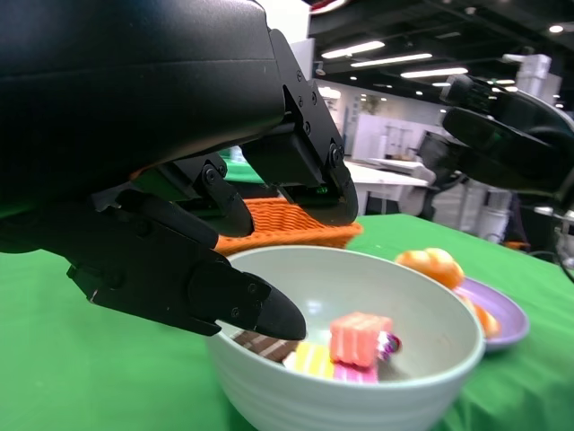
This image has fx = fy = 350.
From where the picture was taken, the spot at column 70, row 328 is about 0.34 m away.
From the lens, the bowl at column 359, row 404 is about 0.17 m away.
The actual distance between the spot at column 329, row 51 and the bowl at column 359, row 404 is close to 6.97 m.
